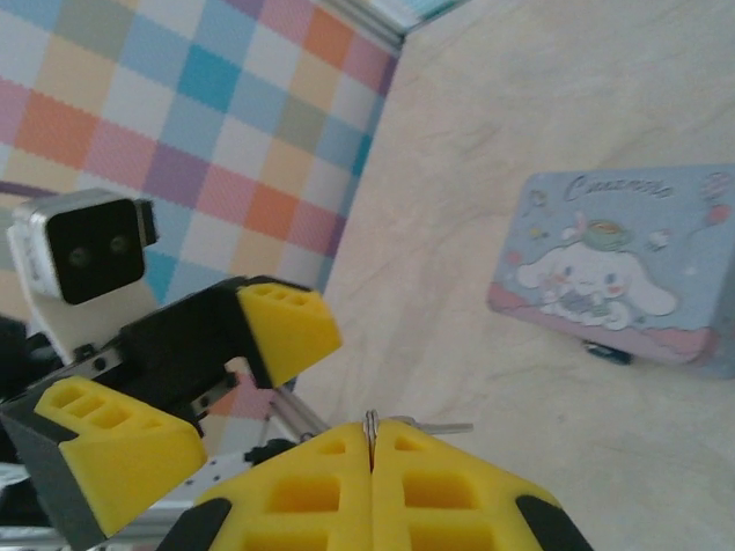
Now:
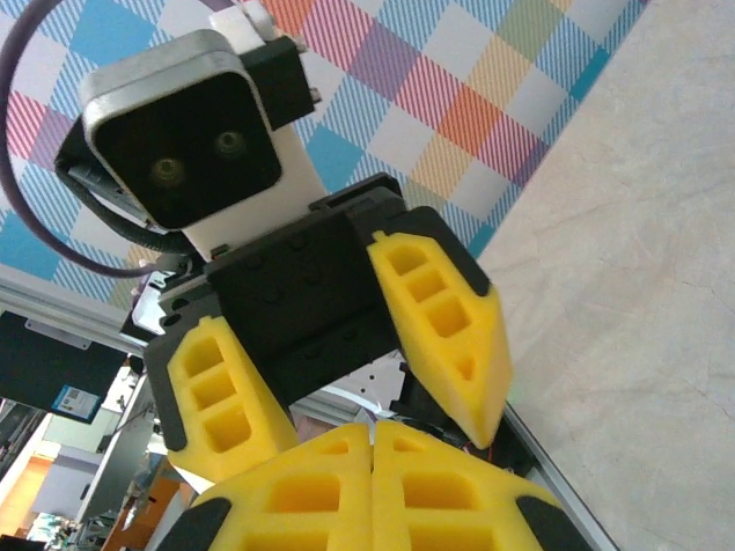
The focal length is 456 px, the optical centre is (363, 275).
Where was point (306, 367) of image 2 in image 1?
moved
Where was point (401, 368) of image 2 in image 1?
[247, 458]
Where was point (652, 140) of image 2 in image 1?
[410, 202]
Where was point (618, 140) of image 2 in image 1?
[390, 206]
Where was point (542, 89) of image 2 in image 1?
[328, 174]
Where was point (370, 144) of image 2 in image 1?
[183, 251]
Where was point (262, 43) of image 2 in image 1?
moved
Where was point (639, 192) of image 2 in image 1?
[411, 245]
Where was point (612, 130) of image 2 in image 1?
[384, 198]
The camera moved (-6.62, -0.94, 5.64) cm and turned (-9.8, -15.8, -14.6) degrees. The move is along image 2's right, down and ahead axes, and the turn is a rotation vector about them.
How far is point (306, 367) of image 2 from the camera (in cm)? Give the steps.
Match in image 1: it moved, so can't triangulate
Depth by eye ≈ 17.7 cm
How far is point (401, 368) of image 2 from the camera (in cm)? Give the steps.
Match in image 1: (247, 458)
Lens distortion: small
With the camera's turn undone = (247, 458) rotated by (9.8, 15.8, 14.6) degrees = (347, 351)
Parallax in x = 347 - 401 = -54 px
Pixels from centre = 347 - 363 = -16 px
Depth = (focal length · move right - pixels from centre · move ahead) / parallax = (456 · (-6.62) - (-16) · 5.64) / (-54) = (-3018.72 - (-90.24)) / (-54) = -2928.48 / (-54) = 54.2 cm
